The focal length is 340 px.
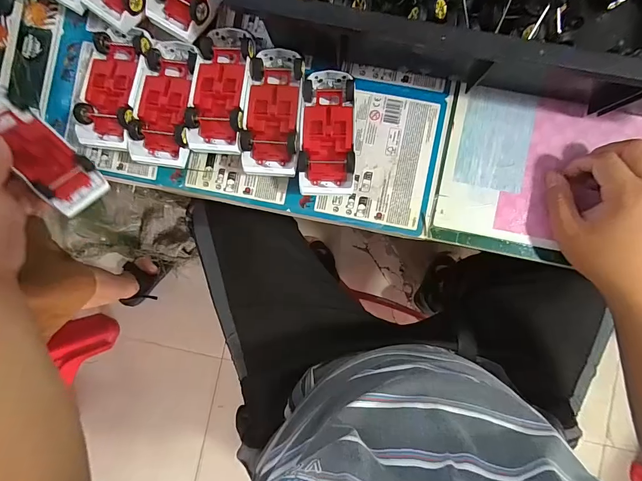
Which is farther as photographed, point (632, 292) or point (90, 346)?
point (90, 346)

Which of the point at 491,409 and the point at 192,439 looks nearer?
the point at 491,409

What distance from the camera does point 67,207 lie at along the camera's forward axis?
1.134 feet

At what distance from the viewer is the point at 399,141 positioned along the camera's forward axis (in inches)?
13.96

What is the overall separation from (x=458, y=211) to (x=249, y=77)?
251 mm

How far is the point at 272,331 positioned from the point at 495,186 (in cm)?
32.3

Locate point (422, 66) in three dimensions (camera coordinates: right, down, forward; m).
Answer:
(0.101, -0.172, 0.337)

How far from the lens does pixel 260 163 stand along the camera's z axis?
34.5 centimetres

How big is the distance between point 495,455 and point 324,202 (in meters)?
0.262

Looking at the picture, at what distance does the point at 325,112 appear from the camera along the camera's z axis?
0.333 metres

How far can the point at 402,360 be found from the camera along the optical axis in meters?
0.363

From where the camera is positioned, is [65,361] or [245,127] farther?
[65,361]

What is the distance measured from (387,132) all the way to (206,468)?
1142 mm

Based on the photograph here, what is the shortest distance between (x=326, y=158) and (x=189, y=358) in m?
0.969

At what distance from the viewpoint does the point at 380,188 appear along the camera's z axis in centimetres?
35.6

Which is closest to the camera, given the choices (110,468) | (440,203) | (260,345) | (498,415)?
(498,415)

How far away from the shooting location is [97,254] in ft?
3.313

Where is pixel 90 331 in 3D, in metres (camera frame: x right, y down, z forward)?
(-0.713, 0.280, 1.050)

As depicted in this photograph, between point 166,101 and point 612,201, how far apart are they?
0.419 m

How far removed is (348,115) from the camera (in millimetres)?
332

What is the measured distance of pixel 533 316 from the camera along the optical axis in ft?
1.546

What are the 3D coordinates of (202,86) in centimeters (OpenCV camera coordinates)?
(-11.8, -15.2, 33.6)

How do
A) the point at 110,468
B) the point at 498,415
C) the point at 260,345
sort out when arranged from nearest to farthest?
the point at 498,415 → the point at 260,345 → the point at 110,468
